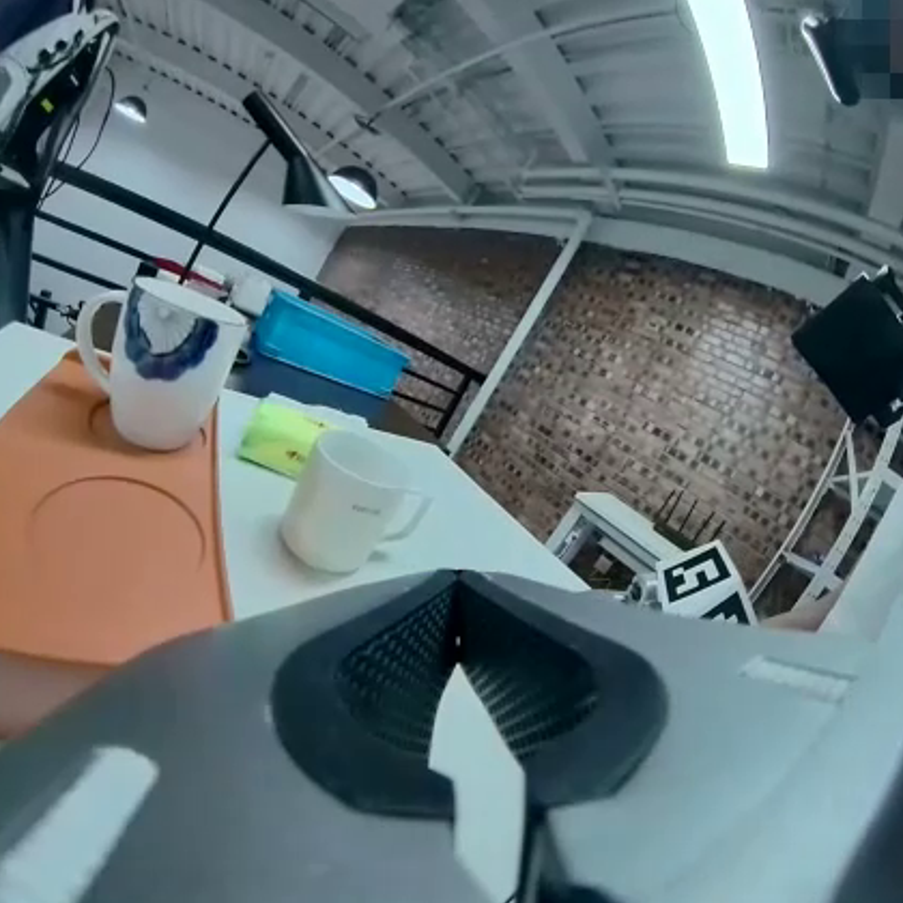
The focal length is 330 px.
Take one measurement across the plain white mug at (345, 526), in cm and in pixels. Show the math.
Real span ~ 11.5 cm
Opposite edges: (325, 568), (384, 450)
Span in pixels = sqrt((384 - 325)**2 + (568 - 450)**2) = 132 px
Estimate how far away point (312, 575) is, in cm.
24.0
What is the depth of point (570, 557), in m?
1.736
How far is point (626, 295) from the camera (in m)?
2.126
